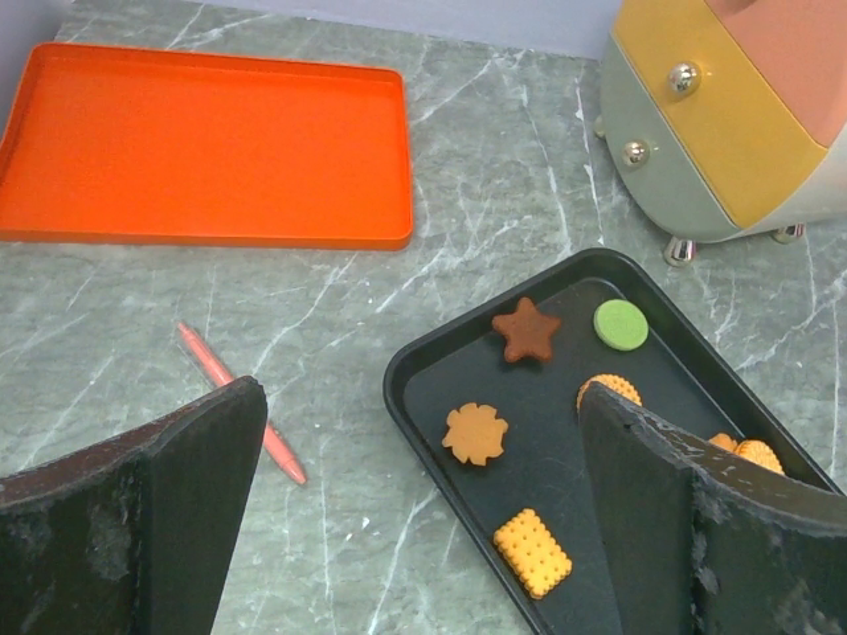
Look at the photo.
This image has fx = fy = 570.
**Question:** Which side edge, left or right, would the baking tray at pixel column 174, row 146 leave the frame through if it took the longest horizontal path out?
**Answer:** right

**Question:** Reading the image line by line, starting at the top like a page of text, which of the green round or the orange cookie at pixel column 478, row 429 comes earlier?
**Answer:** the green round

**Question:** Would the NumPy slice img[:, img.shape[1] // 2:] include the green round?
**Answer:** yes

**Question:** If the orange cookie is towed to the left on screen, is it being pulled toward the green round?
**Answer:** no

